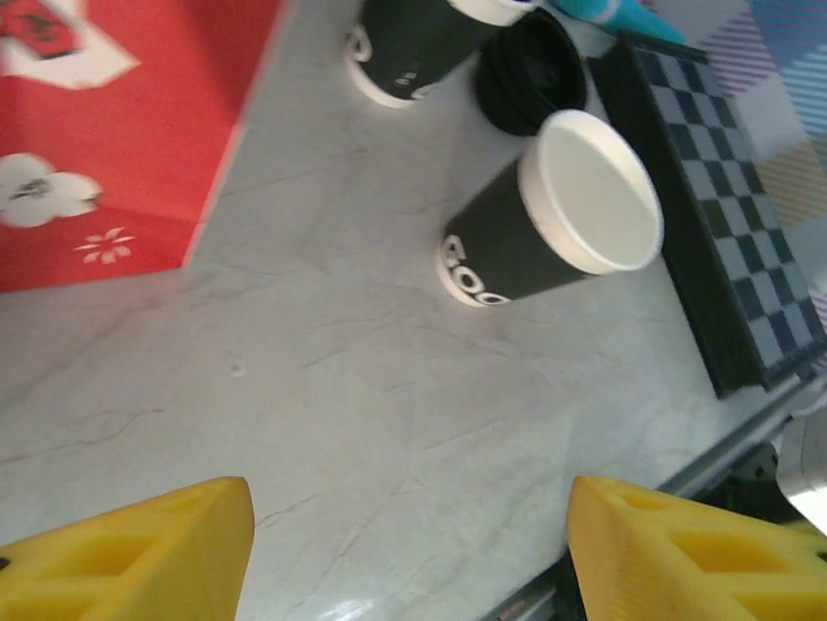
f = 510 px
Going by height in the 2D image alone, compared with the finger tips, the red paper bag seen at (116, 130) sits higher.
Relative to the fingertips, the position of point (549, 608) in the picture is lower.
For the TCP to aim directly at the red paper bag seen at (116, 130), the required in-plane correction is 8.5 centimeters to the left and 5.6 centimeters up.
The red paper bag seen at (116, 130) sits 14.7 centimeters from the camera.
